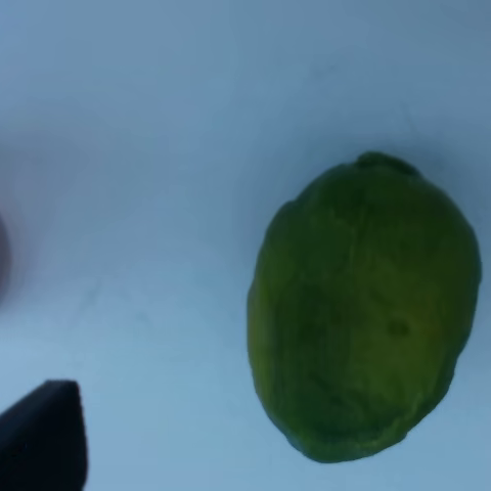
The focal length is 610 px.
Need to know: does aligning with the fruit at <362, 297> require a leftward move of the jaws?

no

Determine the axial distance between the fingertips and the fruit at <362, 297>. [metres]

The fruit at <362, 297> is 0.021 m ahead.

